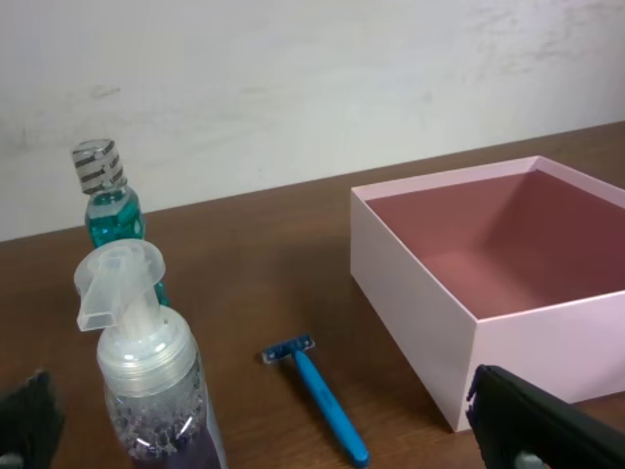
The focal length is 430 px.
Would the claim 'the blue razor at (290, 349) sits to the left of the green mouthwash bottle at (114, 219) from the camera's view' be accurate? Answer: no
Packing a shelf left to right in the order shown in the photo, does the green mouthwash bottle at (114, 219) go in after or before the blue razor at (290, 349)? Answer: before
